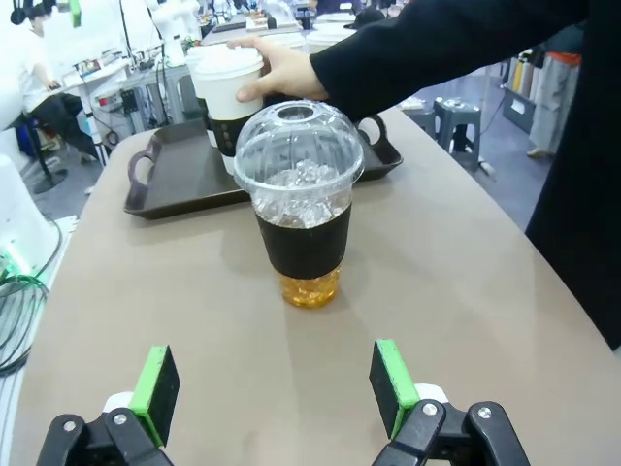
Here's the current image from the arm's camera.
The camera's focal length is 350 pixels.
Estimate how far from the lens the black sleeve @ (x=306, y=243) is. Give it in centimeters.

25 centimeters.

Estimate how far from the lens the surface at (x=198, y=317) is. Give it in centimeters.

32 centimeters.

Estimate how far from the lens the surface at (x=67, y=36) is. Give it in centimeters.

147 centimeters.

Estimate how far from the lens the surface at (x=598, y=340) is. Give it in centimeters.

26 centimeters.

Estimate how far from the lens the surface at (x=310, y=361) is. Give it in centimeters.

28 centimeters.

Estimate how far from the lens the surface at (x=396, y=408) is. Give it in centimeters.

9 centimeters.

